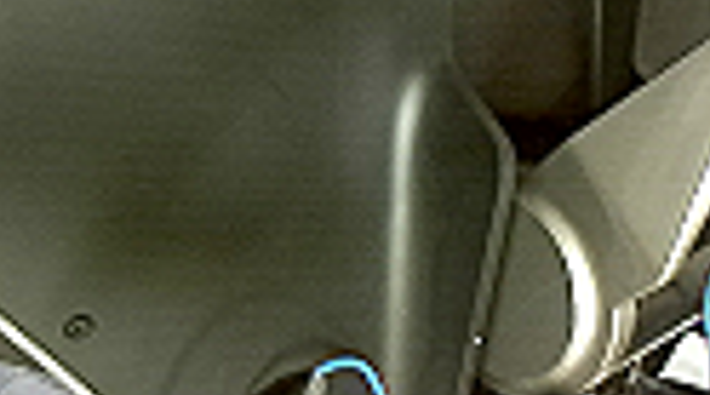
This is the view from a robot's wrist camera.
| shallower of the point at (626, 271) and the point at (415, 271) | The point at (626, 271) |
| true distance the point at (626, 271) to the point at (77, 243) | 215 mm |
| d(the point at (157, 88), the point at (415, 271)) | 149 mm |
